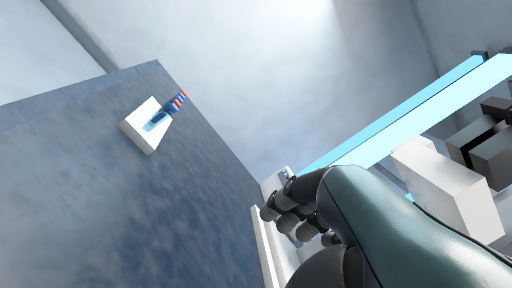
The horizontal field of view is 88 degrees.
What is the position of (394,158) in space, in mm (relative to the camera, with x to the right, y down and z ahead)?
(526, 55, 1011)

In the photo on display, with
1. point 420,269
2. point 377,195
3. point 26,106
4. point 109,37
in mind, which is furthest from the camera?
point 109,37

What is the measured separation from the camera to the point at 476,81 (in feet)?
6.97

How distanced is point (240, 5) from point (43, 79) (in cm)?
183.0

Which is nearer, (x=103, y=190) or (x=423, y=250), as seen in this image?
(x=423, y=250)

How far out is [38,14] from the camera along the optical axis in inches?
86.79

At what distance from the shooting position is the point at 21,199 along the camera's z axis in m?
0.33

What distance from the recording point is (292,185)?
0.17 metres

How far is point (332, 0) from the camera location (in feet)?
9.12

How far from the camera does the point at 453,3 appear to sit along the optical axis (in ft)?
8.04

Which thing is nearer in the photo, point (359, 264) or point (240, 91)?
point (359, 264)

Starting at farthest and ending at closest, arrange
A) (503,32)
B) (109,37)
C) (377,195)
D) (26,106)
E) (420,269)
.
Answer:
(109,37) → (503,32) → (26,106) → (377,195) → (420,269)

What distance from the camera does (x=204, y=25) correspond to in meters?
2.71

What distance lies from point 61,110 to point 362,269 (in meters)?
0.57

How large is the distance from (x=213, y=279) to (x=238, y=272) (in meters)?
0.14

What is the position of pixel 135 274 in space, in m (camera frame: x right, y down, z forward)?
(-0.185, 0.200, 0.409)

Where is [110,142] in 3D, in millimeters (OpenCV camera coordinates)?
(-308, -3, 563)

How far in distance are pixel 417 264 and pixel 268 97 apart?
304.6 cm

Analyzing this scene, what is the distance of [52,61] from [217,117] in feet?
5.10

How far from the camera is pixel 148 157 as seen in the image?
66.6 cm

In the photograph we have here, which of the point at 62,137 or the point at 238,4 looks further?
the point at 238,4

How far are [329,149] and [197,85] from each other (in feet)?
5.91

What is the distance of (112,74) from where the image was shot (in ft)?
2.56
